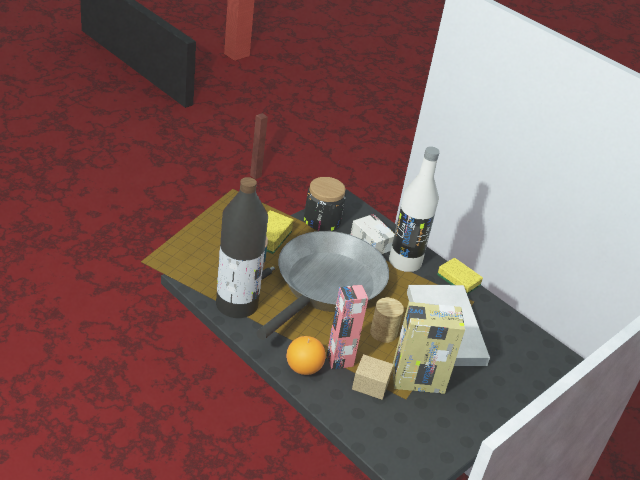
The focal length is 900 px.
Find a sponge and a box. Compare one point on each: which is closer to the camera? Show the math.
Sponge: at (460, 275), depth ≈ 199.5 cm
Box: at (372, 376), depth ≈ 169.6 cm
Comparison: 169.6 < 199.5
Closer to the camera: box
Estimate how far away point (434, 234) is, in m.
2.438
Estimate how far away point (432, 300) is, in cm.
191.8
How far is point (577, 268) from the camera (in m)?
2.125
